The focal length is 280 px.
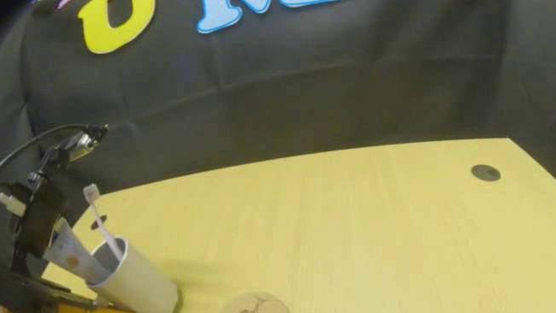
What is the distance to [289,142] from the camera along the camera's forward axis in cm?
67.7

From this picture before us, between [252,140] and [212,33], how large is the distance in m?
0.334

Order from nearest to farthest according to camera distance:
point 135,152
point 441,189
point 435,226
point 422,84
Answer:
1. point 435,226
2. point 441,189
3. point 422,84
4. point 135,152

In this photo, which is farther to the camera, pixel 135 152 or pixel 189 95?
pixel 135 152

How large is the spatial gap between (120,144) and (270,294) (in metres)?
0.757

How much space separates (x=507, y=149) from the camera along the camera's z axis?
448mm

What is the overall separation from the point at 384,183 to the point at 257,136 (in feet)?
1.182

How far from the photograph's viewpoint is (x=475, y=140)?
51.2cm

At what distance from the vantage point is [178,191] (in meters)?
0.636

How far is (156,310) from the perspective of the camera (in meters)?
0.259

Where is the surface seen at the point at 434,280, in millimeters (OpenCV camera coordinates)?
(170, 151, 235)

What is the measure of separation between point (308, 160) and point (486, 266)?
1.412 feet

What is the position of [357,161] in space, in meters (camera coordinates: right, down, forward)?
(0.161, 0.008, 0.539)

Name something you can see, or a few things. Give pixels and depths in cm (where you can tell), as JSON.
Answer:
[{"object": "cup", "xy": [140, 288], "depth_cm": 24.6}, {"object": "tube", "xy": [70, 250]}]

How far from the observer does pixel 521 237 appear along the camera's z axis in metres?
0.238

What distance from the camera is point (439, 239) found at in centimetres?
28.9

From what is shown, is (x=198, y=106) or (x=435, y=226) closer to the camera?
(x=435, y=226)

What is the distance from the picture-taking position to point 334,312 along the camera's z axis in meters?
0.240
